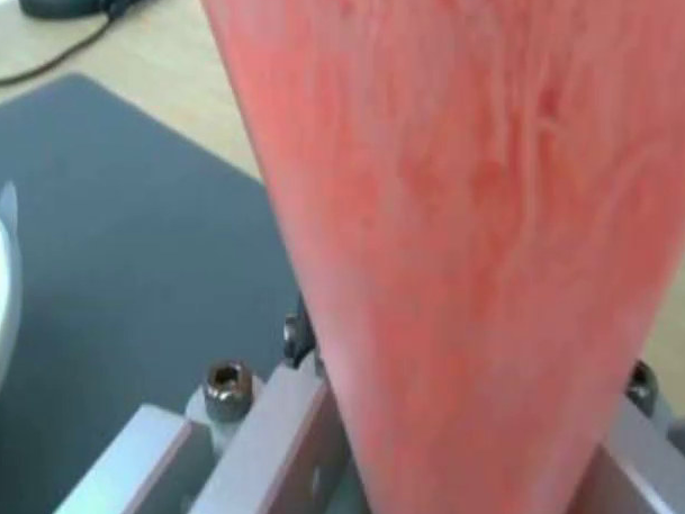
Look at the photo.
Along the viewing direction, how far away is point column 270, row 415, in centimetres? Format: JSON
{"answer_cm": 8.1}
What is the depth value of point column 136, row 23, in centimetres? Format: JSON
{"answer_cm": 63.3}
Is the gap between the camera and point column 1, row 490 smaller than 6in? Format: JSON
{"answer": false}
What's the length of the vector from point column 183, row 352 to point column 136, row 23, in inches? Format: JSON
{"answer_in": 17.2}
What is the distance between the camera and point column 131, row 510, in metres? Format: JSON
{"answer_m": 0.070}
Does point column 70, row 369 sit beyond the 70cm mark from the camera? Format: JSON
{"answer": false}
